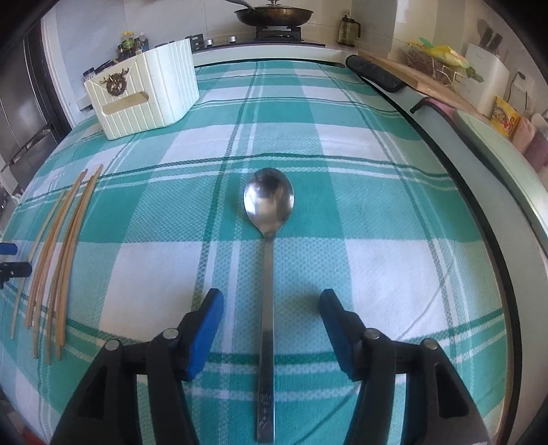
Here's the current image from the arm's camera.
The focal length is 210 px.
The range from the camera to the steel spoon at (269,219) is 14.4 cm.
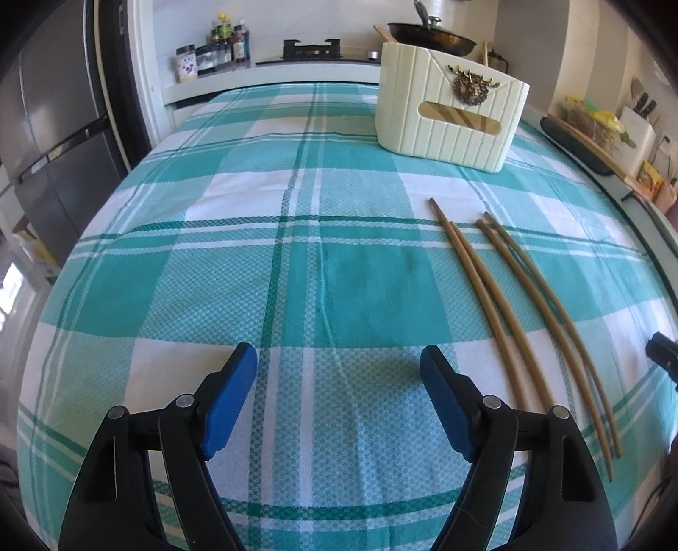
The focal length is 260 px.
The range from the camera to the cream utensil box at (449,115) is 21.1 cm.
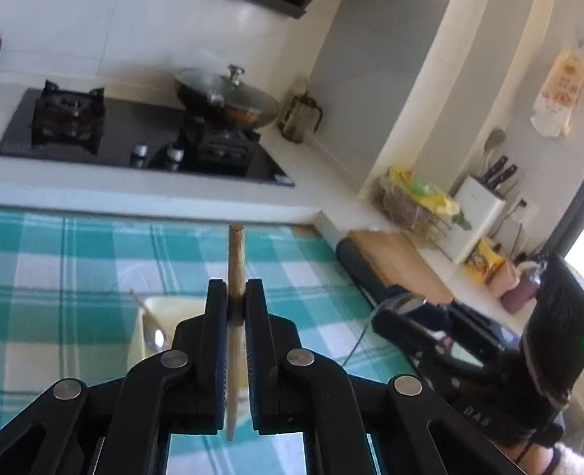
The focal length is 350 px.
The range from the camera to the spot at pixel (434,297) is 76.0 cm.
